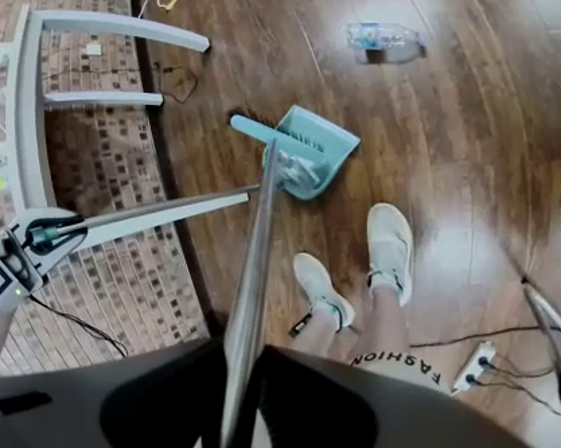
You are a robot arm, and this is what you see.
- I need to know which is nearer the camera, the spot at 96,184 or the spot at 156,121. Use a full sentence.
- Measured from the camera, the closer of the spot at 96,184 and the spot at 156,121 is the spot at 96,184.
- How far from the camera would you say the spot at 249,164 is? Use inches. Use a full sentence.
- The depth of the spot at 249,164 is 31.6 inches.
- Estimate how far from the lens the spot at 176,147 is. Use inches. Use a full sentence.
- The estimated depth of the spot at 176,147 from the camera is 41.2 inches.
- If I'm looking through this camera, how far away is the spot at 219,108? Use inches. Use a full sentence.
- The distance between the lens and the spot at 219,108 is 31.6 inches.
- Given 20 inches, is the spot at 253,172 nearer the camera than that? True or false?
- false
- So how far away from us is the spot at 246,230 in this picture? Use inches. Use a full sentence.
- From the viewpoint of this photo, the spot at 246,230 is 36.1 inches away.
